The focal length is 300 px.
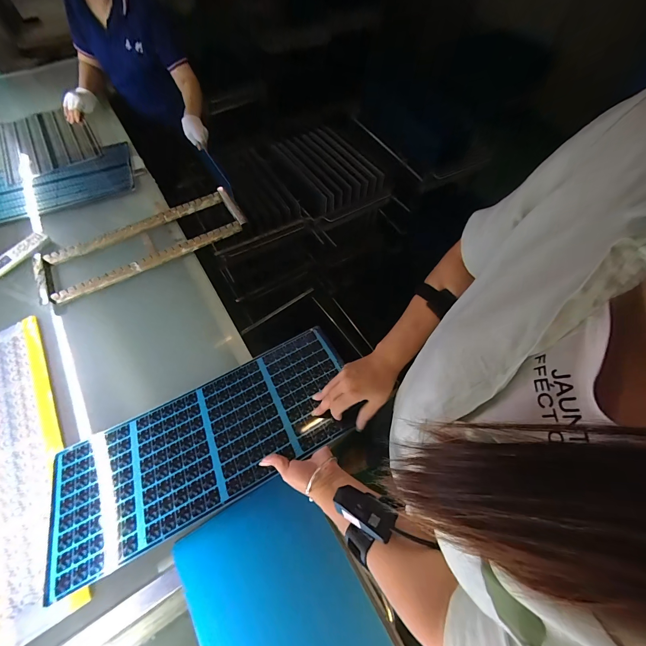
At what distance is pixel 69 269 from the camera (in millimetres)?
819

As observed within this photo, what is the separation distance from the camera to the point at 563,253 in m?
0.207

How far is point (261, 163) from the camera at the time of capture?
53.46 inches

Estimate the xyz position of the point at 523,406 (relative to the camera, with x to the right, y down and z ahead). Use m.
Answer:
(0.132, 0.055, 0.197)

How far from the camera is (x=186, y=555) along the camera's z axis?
497mm

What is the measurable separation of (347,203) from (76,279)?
1005mm

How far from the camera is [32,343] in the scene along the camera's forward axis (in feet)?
2.271

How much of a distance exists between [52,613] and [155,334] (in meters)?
0.543

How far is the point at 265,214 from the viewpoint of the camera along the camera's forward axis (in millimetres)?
1201

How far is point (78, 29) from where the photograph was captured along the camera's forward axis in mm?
1076

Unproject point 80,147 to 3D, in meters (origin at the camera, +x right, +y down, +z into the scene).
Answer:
(-0.849, -0.614, 1.049)

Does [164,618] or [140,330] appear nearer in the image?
[164,618]

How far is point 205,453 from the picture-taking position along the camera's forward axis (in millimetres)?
540

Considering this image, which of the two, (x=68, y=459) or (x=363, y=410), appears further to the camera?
(x=68, y=459)

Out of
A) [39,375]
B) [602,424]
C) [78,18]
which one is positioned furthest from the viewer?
[78,18]

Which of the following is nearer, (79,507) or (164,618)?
(164,618)

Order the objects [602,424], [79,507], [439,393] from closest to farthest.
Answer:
1. [602,424]
2. [439,393]
3. [79,507]

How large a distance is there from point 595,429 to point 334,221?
123.9 centimetres

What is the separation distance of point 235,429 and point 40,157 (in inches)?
47.60

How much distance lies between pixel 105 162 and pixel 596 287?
51.73 inches

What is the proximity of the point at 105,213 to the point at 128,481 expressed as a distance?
87.2cm

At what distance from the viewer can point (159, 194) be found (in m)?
1.004

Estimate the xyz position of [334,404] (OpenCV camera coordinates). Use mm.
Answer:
(19, 136, 499)
